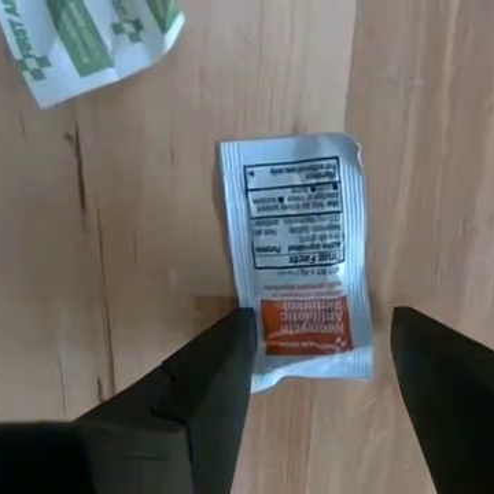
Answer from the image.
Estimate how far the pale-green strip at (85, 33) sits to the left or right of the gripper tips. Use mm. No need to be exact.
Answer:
left: 47
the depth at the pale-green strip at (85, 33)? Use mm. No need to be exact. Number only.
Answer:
80
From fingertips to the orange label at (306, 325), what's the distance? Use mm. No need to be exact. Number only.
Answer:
6
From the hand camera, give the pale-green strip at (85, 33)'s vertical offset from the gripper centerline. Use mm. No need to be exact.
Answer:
up: 64
